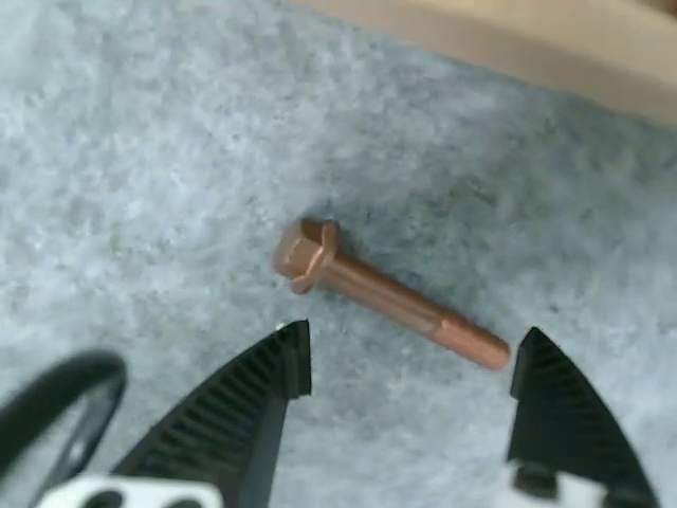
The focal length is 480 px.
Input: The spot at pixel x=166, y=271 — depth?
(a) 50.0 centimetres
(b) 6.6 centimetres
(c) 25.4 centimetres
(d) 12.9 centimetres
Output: d
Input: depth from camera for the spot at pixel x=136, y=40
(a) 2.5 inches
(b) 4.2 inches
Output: b
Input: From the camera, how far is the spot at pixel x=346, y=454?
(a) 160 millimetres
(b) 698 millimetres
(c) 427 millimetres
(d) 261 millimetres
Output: a
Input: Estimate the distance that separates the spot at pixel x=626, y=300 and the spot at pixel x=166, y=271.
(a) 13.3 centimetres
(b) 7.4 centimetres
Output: a
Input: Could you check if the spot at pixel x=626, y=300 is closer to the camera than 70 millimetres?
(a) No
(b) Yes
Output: a
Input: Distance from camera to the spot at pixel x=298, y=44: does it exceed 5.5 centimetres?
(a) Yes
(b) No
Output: a
